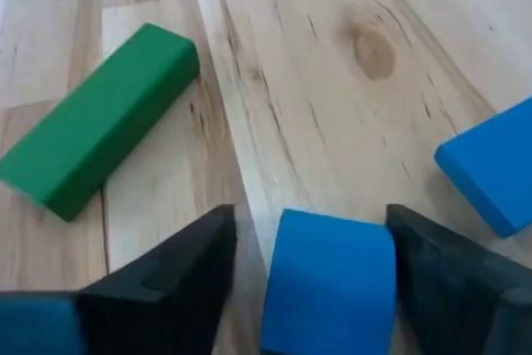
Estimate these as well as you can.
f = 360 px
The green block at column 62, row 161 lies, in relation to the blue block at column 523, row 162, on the left side of it in the image.
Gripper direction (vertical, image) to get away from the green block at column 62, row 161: down.
